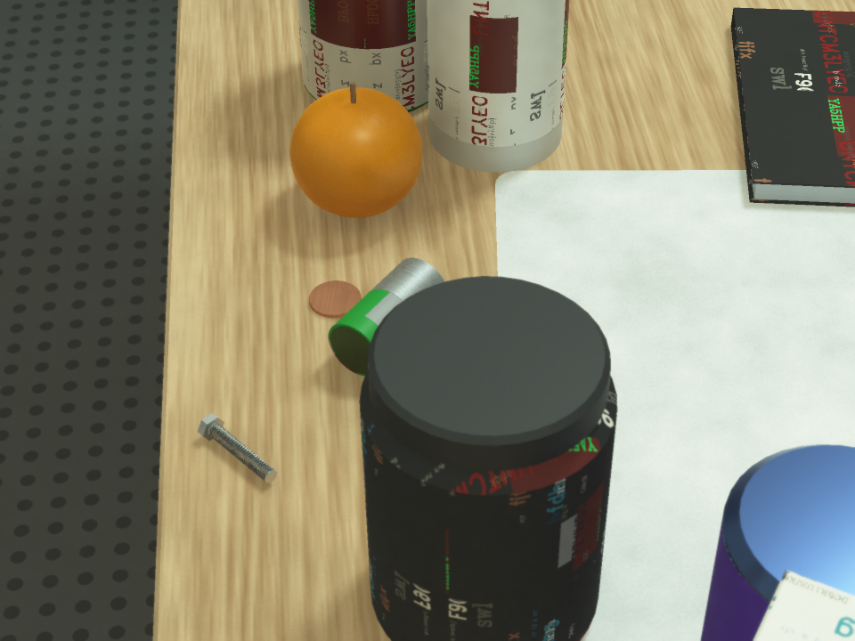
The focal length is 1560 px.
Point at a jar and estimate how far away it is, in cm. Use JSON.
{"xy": [487, 463], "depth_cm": 45.4}
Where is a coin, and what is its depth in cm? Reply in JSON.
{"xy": [334, 298], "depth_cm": 67.1}
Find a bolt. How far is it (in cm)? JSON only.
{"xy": [235, 447], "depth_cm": 60.1}
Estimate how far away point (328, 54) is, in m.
0.751
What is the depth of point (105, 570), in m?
1.755
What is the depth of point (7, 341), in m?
2.034
